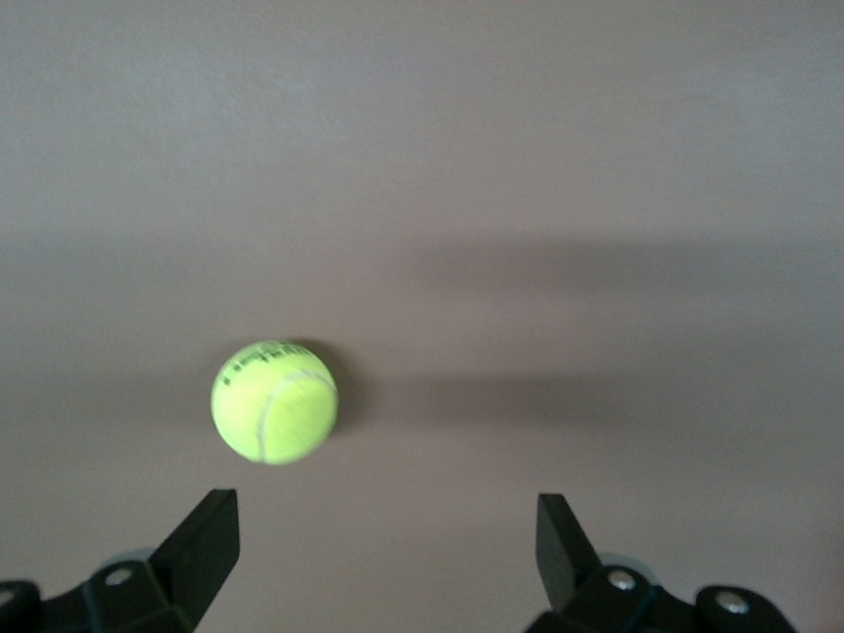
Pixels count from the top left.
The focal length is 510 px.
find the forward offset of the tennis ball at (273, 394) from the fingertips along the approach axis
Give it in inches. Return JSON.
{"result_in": 4.6}
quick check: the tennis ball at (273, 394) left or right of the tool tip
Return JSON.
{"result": "left"}
